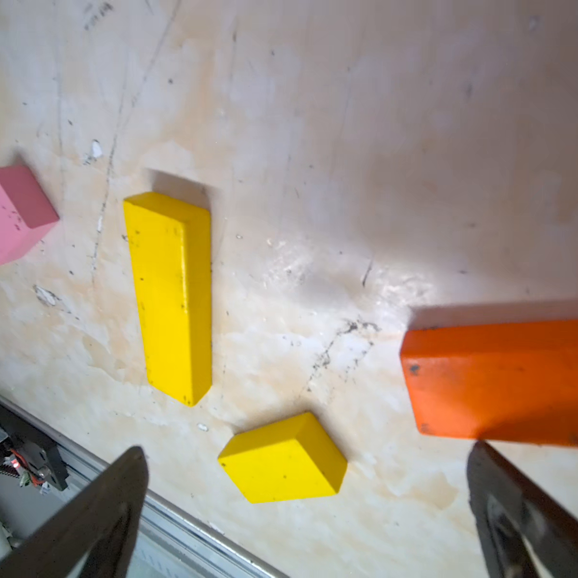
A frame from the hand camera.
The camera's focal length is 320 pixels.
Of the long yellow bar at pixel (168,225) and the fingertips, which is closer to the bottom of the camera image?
The fingertips are closer to the bottom edge than the long yellow bar at pixel (168,225).
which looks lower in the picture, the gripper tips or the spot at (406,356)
The gripper tips are lower in the picture.
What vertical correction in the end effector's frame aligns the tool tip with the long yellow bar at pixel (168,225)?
It's 6 cm up in the gripper's frame.
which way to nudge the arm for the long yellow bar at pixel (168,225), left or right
Looks like left.
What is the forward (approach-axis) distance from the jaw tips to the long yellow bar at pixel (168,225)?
5 cm forward.
